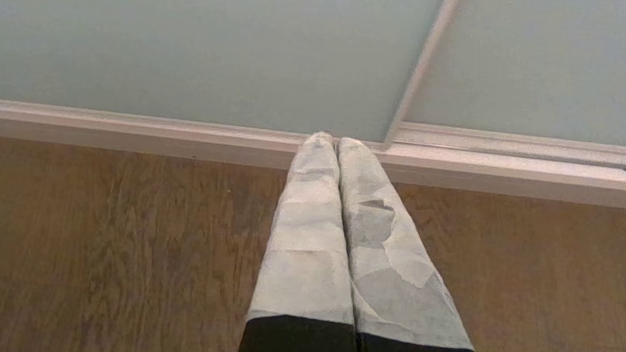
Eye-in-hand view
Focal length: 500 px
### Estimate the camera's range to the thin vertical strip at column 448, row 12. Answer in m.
0.501 m or so.

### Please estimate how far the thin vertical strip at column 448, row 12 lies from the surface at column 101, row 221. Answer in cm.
It's about 55.7 cm.

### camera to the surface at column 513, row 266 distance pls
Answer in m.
Around 0.782 m.

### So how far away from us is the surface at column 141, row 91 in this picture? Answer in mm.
I'd estimate 674 mm.

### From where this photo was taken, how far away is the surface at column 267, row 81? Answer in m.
Estimated at 0.630 m.

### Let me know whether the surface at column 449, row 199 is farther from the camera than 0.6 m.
yes

